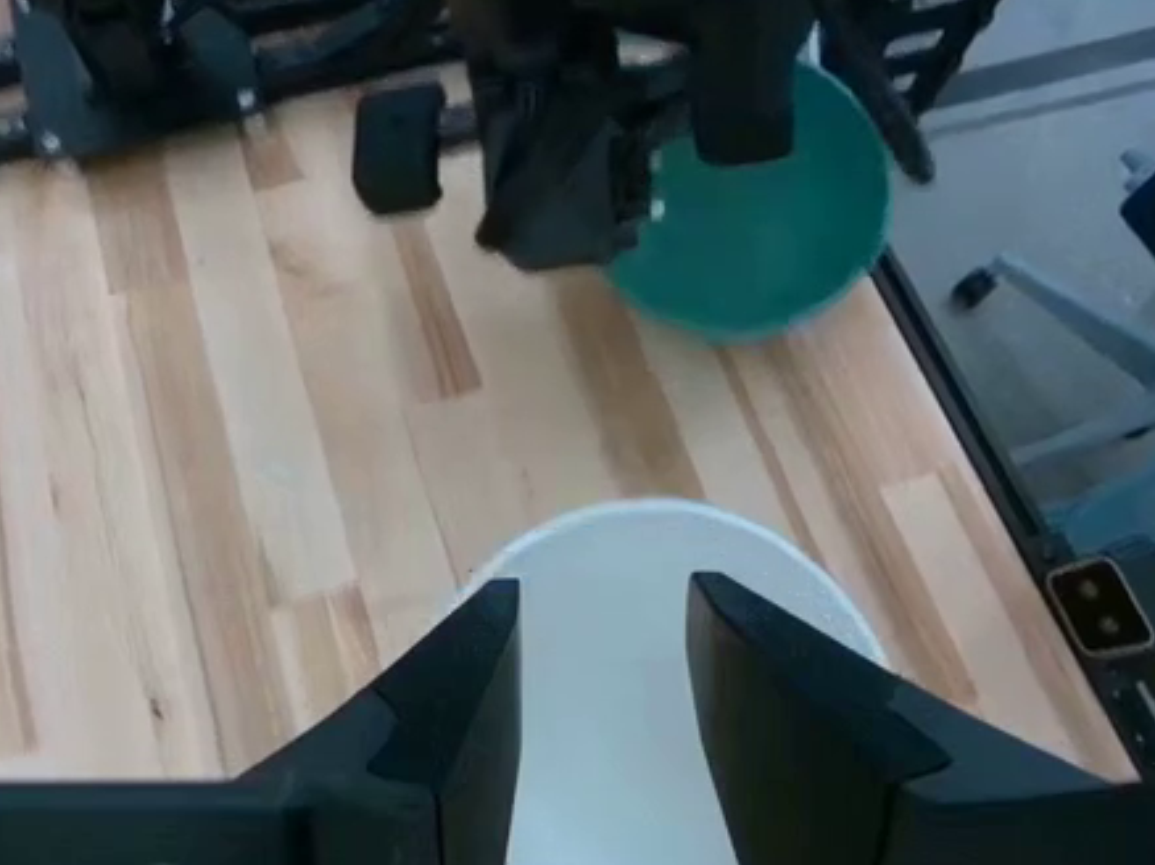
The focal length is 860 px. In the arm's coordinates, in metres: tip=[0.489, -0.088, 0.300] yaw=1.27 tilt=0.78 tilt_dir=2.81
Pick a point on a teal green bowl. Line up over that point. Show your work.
Teal green bowl: pixel (763, 243)
Where the gripper would land: (527, 789)
Error right in the image ≈ 0.126 m
Error up in the image ≈ 0.271 m
Image right, in the arm's axes = (cos(yaw), sin(yaw)) = (cos(1.27), sin(1.27)) = (0.296, 0.955)
Image up, in the arm's axes = (-sin(yaw), cos(yaw)) = (-0.955, 0.296)
Move = error right × image right + error up × image up = 0.126 × (0.296, 0.955) + 0.271 × (-0.955, 0.296) = (-0.222, 0.201) m
Target = tip + move = (0.489, -0.088) + (-0.222, 0.201) = (0.267, 0.113) m
Length of the move = √((-0.222)² + 0.201²) = 0.299 m
Lined up already (within 0.02 m)? 0.299 ≥ 0.02, so no
